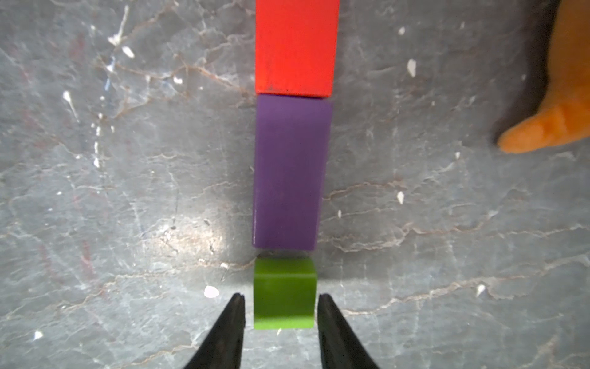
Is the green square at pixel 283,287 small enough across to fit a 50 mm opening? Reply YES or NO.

YES

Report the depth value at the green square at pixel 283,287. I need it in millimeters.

96

